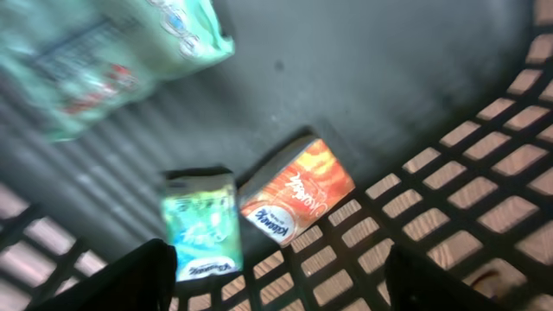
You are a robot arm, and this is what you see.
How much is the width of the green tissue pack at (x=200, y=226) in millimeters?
Around 49 mm across.
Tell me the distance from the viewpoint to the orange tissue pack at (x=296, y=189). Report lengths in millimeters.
Close to 200 mm.
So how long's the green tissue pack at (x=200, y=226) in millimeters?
75 mm end to end.
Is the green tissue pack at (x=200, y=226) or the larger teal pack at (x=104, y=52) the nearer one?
Going with the larger teal pack.
